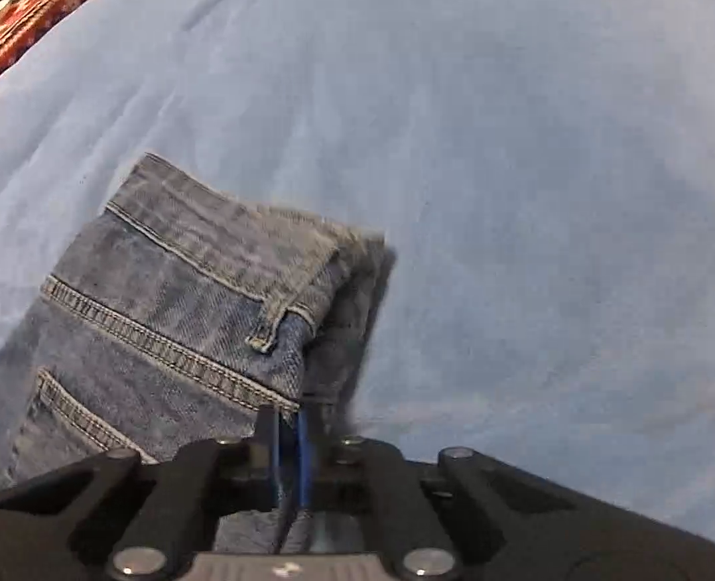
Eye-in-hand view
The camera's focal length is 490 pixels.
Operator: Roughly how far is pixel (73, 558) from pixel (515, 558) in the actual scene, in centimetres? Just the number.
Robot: 5.8
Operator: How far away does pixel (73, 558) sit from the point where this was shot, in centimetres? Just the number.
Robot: 4.9
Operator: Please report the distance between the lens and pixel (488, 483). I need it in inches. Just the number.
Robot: 3.2
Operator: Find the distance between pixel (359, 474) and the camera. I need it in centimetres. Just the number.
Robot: 9.2
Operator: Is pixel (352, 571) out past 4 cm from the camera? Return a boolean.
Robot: True
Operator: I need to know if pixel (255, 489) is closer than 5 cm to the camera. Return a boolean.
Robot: False
